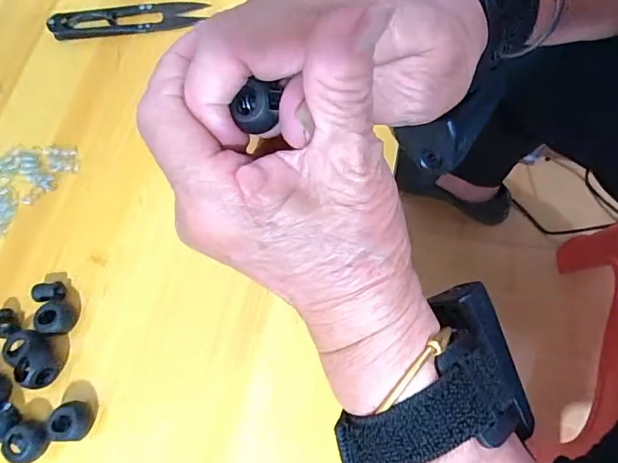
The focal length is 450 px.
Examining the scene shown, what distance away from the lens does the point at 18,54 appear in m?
0.298

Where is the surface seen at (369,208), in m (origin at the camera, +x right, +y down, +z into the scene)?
(0.019, -0.007, 0.138)

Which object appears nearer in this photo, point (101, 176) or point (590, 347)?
point (101, 176)

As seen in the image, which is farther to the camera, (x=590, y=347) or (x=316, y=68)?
(x=590, y=347)

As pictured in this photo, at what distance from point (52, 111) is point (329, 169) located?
0.724 feet

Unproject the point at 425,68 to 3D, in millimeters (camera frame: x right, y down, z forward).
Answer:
(37, -52, 139)

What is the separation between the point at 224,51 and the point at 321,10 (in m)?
0.029

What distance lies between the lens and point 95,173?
0.258 metres

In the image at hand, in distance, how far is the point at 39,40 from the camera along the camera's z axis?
0.983 ft

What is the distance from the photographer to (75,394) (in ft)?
0.717

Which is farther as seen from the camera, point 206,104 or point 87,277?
point 87,277

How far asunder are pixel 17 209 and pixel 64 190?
0.090 ft

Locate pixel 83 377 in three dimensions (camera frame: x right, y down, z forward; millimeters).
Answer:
(-106, 69, 222)

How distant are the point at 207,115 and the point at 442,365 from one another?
0.111m

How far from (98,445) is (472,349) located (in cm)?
17.0

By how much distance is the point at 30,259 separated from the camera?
0.815 ft

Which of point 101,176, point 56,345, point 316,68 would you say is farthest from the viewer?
point 101,176

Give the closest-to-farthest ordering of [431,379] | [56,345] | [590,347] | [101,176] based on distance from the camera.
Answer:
1. [431,379]
2. [56,345]
3. [101,176]
4. [590,347]

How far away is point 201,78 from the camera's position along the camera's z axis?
5.19 inches

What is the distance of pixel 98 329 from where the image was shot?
0.231 m

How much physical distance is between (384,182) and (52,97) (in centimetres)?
23.8

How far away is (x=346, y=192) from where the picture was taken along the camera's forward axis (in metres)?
0.136

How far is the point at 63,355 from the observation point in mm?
224
